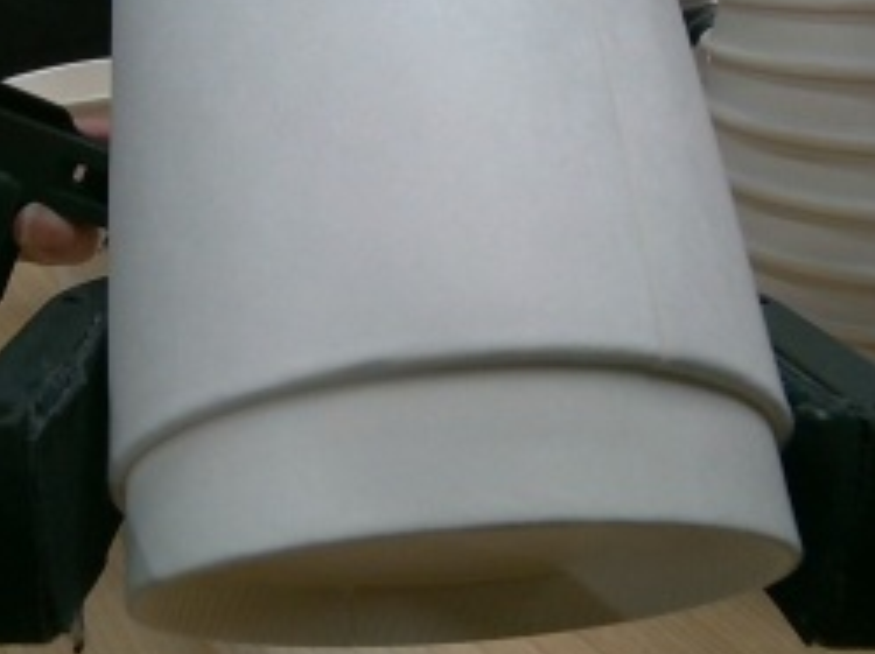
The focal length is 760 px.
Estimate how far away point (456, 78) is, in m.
0.063
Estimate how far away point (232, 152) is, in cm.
6.6
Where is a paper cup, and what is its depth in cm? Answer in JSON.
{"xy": [428, 421], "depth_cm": 5.6}
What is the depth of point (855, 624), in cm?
7.1
